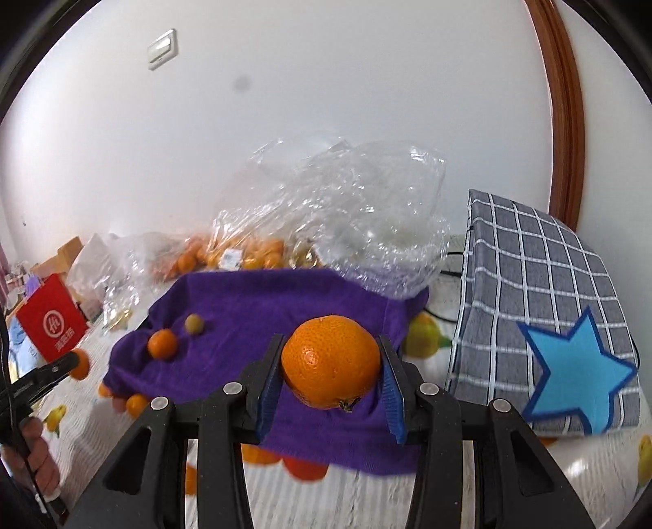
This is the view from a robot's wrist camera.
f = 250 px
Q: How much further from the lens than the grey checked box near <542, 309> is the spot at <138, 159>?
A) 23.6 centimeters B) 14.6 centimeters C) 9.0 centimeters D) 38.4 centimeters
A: A)
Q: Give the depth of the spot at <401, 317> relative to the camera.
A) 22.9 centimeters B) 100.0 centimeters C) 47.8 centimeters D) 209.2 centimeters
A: A)
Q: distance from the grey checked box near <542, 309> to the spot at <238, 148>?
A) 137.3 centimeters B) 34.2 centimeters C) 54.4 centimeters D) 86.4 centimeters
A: C)
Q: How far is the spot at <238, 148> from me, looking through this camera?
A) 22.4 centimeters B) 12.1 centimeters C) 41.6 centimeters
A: C)
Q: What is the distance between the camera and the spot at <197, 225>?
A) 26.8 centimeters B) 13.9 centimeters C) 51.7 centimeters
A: C)
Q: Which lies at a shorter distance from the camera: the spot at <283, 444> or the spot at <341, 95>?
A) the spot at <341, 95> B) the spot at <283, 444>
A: B)
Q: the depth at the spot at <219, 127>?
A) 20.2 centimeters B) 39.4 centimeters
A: B)
